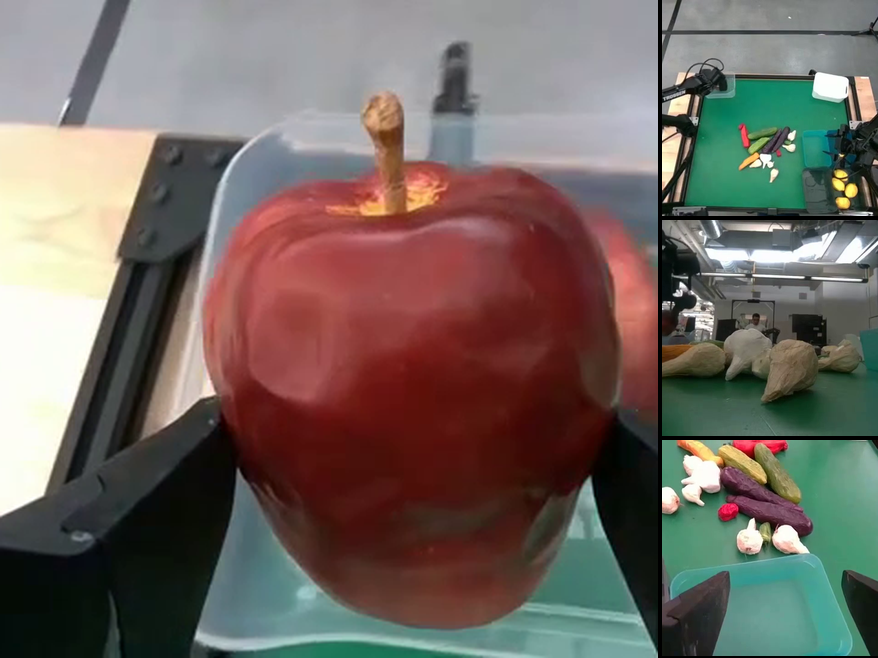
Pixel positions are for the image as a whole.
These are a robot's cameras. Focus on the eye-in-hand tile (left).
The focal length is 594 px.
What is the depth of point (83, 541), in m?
0.063
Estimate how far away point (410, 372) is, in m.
0.076
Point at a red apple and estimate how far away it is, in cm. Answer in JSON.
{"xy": [412, 366], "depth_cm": 7.6}
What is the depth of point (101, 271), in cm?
28.6
